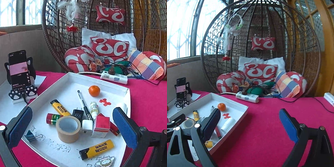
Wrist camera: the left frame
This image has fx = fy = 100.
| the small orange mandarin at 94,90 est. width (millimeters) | 42 |
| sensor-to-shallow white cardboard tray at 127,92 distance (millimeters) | 317 |
